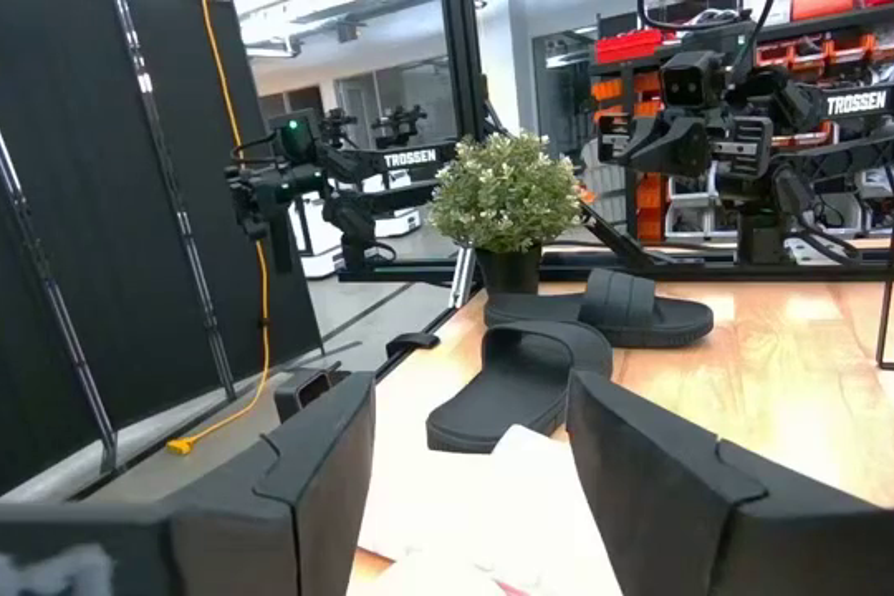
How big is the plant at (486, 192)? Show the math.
Physical size ≈ 16.8 cm
Endpoints: (434, 192), (576, 192)
Size in pixels = 576 - 434 = 142 px
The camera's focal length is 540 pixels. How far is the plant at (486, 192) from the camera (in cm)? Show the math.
Depth = focal length * physical size / size in pixels = 540 * 16.8 / 142 = 63.9 cm
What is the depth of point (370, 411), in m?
0.10
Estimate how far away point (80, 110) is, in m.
2.04
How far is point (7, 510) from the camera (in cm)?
3.5
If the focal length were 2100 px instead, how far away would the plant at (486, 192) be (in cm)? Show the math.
Depth = focal length * physical size / size in pixels = 2100 * 16.8 / 142 = 248.5 cm
